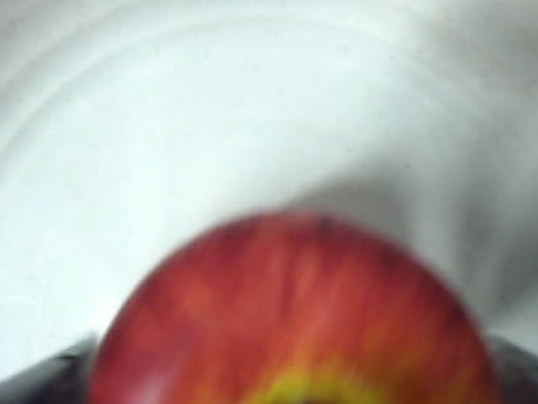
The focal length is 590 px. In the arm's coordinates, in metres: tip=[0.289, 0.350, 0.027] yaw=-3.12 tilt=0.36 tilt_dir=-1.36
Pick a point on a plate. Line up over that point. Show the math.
Plate: pixel (130, 87)
Where the gripper would land: (295, 352)
Gap right in the image ≈ -0.039 m
Gap up in the image ≈ 0.060 m
Image right, in the arm's axes = (cos(yaw), sin(yaw)) = (cos(-3.12), sin(-3.12)) = (-1.000, -0.022)
Image up, in the arm's axes = (-sin(yaw), cos(yaw)) = (0.022, -1.000)
Move = gap right × image right + gap up × image up = -0.039 × (-1.000, -0.022) + 0.060 × (0.022, -1.000) = (0.040, -0.059) m
Target = tip + move = (0.289, 0.350) + (0.040, -0.059) = (0.329, 0.291) m
Distance to move = √(0.040² + (-0.059)²) = 0.071 m
Lined up to begin with (within 0.02 m)? 0.071 ≥ 0.02, so no
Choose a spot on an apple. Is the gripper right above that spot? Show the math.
Apple: pixel (289, 364)
Where the gripper would land: (295, 352)
Gap right in the image ≈ 0.002 m
Gap up in the image ≈ 0.009 m (measured parallel to the ground, though from here the point appears below the landing spot)
Image right, in the arm's axes = (cos(yaw), sin(yaw)) = (cos(-3.12), sin(-3.12)) = (-1.000, -0.022)
Image up, in the arm's axes = (-sin(yaw), cos(yaw)) = (0.022, -1.000)
Move = gap right × image right + gap up × image up = 0.002 × (-1.000, -0.022) + 0.009 × (0.022, -1.000) = (-0.002, -0.009) m
Target = tip + move = (0.289, 0.350) + (-0.002, -0.009) = (0.287, 0.341) m
Distance to move = √((-0.002)² + (-0.009)²) = 0.009 m
Lined up (within 0.02 m)? 0.009 < 0.02, so yes
